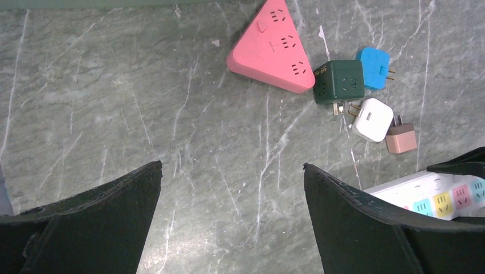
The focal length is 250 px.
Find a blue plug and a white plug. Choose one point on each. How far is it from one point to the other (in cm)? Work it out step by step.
Blue plug: pixel (374, 58), depth: about 41.0 cm
White plug: pixel (371, 125), depth: about 40.7 cm
Difference in the image plane: about 11.3 cm
Depth difference = 41.0 - 40.7 = 0.3 cm
Straight-line distance = sqrt(difference in the image plane^2 + depth difference^2) = sqrt(11.3^2 + 0.3^2) = 11.3 cm
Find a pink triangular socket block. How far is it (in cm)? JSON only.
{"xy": [266, 57], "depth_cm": 35.0}
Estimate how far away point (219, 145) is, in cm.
37.8
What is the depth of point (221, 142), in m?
0.378
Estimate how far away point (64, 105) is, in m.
0.341
